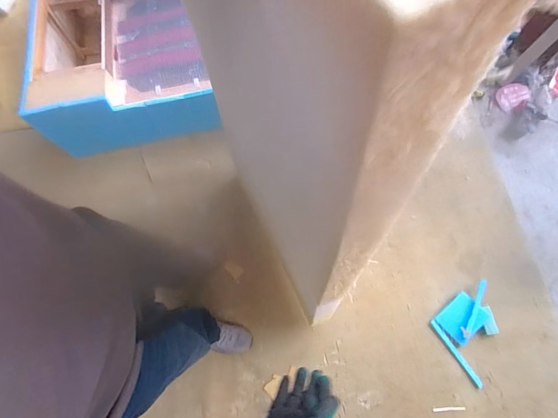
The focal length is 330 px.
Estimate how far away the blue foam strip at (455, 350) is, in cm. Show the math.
Endpoints: (431, 320), (481, 388)
True size ~ 32.2 cm
Size in the image = sqrt((481 - 431)**2 + (388 - 320)**2) = 84 px
Depth = focal length * true size / size in the image = 330 * 32.2 / 84 = 126.5 cm
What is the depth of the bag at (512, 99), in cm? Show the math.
Endpoints: (497, 105), (527, 86)
True size ~ 17.1 cm
Size in the image = sqrt((527 - 497)**2 + (105 - 86)**2) = 36 px
Depth = focal length * true size / size in the image = 330 * 17.1 / 36 = 156.8 cm
